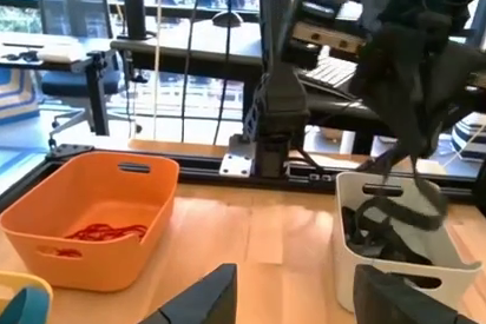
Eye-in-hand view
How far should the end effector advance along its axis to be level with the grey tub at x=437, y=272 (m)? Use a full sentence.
The forward offset of the grey tub at x=437, y=272 from the gripper's fingertips along the tool axis is 0.227 m.
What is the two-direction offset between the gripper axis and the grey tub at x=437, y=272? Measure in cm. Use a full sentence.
The sideways and vertical offset from the gripper's axis to the grey tub at x=437, y=272 is 15.6 cm right and 12.1 cm down.
